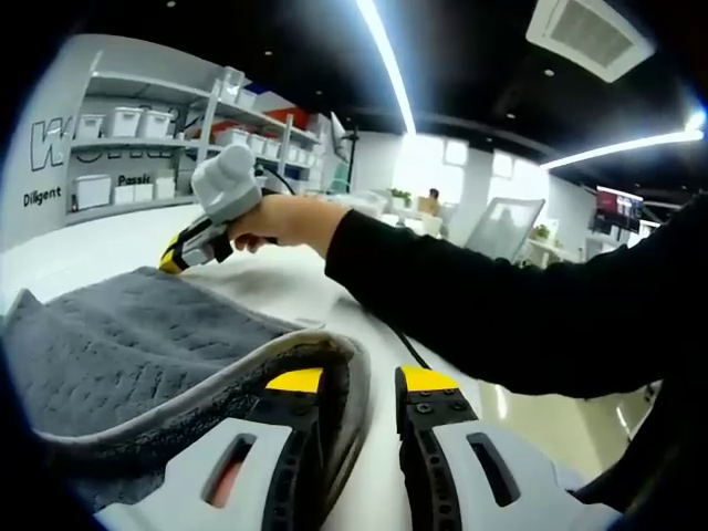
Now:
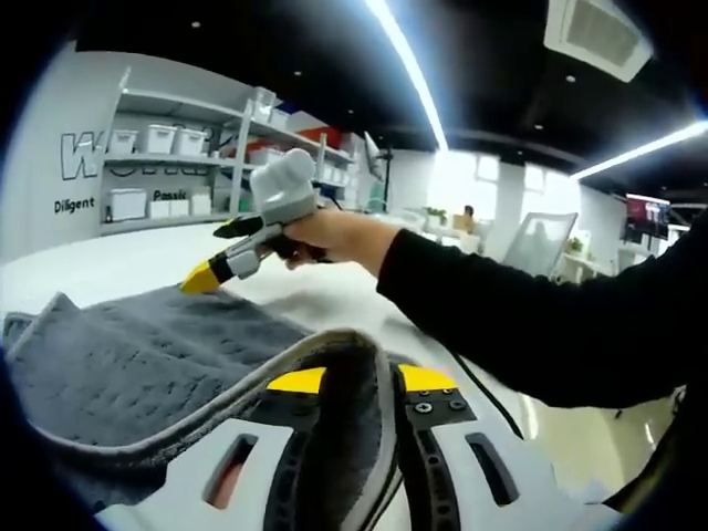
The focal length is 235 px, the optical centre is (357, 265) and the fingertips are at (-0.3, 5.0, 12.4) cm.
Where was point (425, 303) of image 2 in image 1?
[376, 287]
